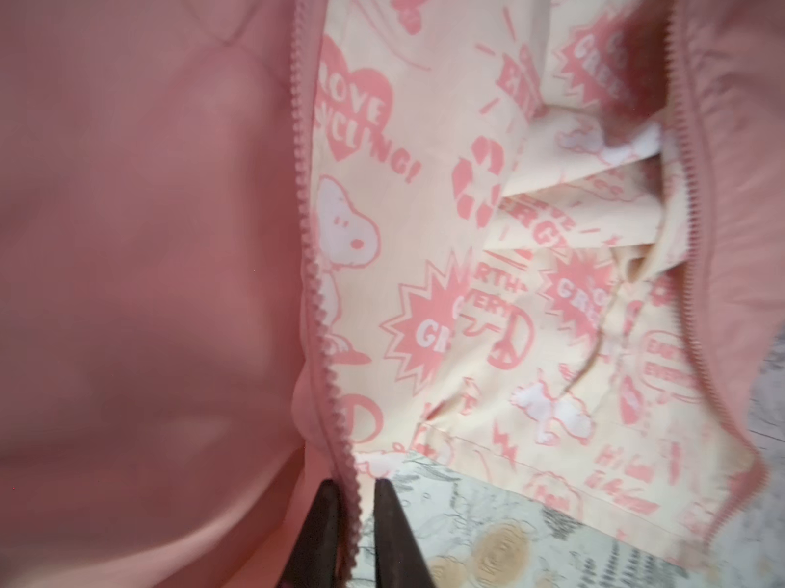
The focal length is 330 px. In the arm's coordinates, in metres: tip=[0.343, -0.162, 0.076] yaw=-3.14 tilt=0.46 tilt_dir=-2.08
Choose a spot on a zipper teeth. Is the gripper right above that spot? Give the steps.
Zipper teeth: at (301, 113)
Spot straight below the gripper: (355, 499)
Error right in the image ~ -0.012 m
Error up in the image ~ 0.109 m
Image right, in the arm's axes = (cos(yaw), sin(yaw)) = (cos(-3.14), sin(-3.14)) = (-1.000, -0.002)
Image up, in the arm's axes = (-sin(yaw), cos(yaw)) = (0.002, -1.000)
Move = error right * image right + error up * image up = -0.012 * (-1.000, -0.002) + 0.109 * (0.002, -1.000) = (0.012, -0.109) m
Target = tip + move = (0.343, -0.162) + (0.012, -0.109) = (0.355, -0.271) m
Length of the move = sqrt(0.012**2 + (-0.109)**2) = 0.110 m
Lined up (within 0.02 m)? 0.110 >= 0.02, so no
